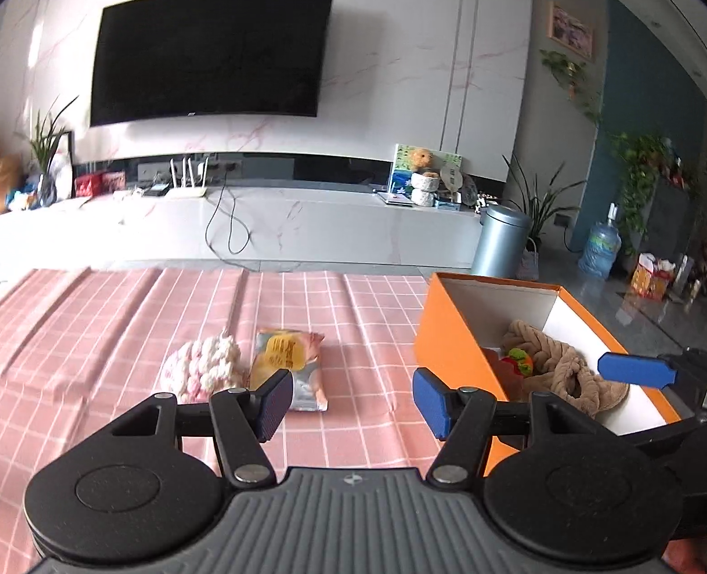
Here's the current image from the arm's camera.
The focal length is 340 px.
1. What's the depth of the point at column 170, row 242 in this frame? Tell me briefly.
Somewhere near 4.7 ft.
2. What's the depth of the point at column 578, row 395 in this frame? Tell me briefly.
Somewhere near 1.0 ft.
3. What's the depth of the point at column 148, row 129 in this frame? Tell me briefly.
Somewhere near 4.4 ft.
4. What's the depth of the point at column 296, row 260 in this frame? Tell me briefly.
Somewhere near 5.2 ft.
